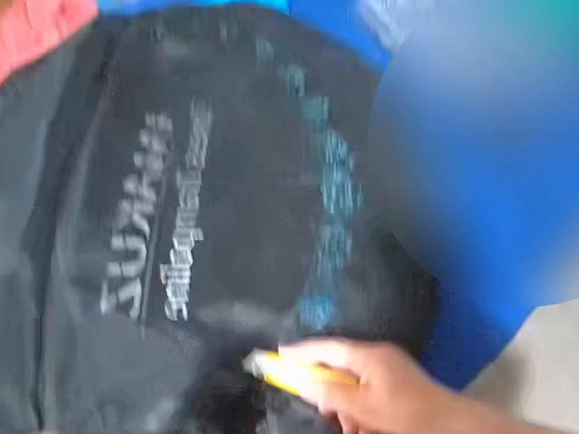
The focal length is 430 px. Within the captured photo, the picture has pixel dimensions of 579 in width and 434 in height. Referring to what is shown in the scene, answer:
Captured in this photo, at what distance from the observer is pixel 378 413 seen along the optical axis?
32.3 cm

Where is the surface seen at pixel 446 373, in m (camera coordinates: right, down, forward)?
(0.166, 0.165, 0.407)

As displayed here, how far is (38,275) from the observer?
0.478 meters

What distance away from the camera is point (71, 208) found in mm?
521

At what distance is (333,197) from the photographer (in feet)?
1.637

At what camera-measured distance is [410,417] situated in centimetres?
31.5

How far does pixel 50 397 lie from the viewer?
39.0cm

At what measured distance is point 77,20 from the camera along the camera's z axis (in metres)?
1.092

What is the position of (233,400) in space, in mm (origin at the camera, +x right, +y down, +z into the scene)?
(-59, 175, 381)

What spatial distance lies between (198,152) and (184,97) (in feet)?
0.375

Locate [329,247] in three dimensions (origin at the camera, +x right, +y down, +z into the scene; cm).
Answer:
(4.4, 3.3, 46.5)

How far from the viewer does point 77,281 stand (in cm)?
45.9

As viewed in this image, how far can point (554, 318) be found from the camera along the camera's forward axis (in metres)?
1.080
